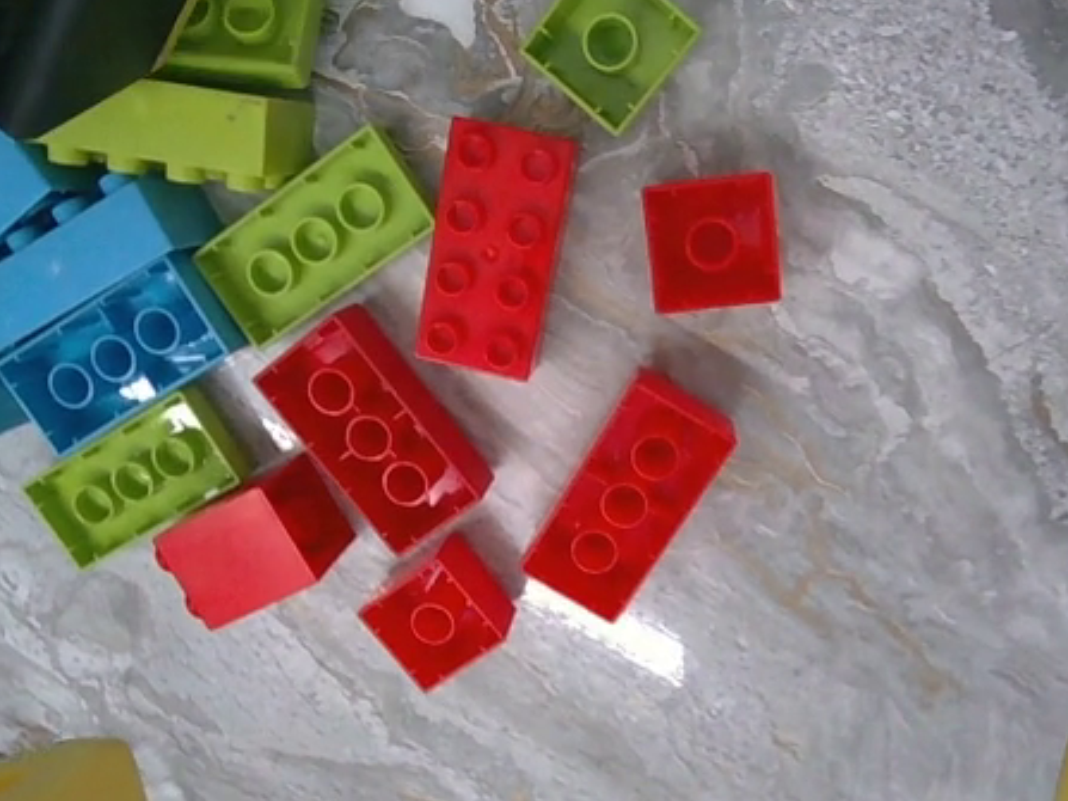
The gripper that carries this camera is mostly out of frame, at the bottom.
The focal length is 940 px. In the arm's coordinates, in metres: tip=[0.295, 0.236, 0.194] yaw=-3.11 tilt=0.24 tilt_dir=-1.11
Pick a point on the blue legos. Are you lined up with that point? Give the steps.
Blue legos: at (111, 335)
Going straight down, the gripper lands at: (656, 421)
Error right in the image ~ -0.148 m
Error up in the image ~ 0.025 m
Image right, in the arm's axes = (cos(yaw), sin(yaw)) = (cos(-3.11), sin(-3.11)) = (-1.000, -0.032)
Image up, in the arm's axes = (-sin(yaw), cos(yaw)) = (0.032, -1.000)
Move = error right * image right + error up * image up = -0.148 * (-1.000, -0.032) + 0.025 * (0.032, -1.000) = (0.149, -0.020) m
Goal = tip + move = (0.295, 0.236) + (0.149, -0.020) = (0.444, 0.216) m
Length of the move = sqrt(0.149**2 + (-0.020)**2) = 0.150 m
Lined up (within 0.02 m)? 0.150 >= 0.02, so no
